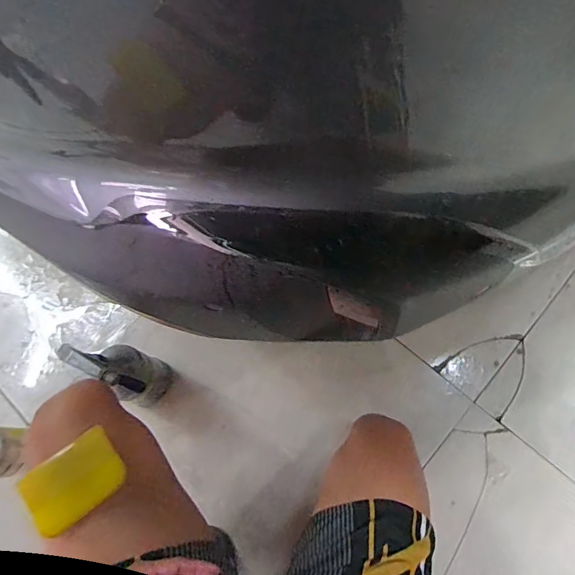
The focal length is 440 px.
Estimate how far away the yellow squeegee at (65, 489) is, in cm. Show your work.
Endpoints: (29, 515), (118, 453)
Real size ≈ 11.7 cm
Apparent size = √((118 − 29)² + (515 − 453)²) = 108 px
Depth = focal length × real size / apparent size = 440 × 11.7 / 108 = 47.7 cm
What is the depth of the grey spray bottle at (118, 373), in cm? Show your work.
Endpoints: (62, 345), (167, 392)
Real size ≈ 19.2 cm
Apparent size = √((167 − 62)² + (392 − 345)²) = 115 px
Depth = focal length × real size / apparent size = 440 × 19.2 / 115 = 73.5 cm
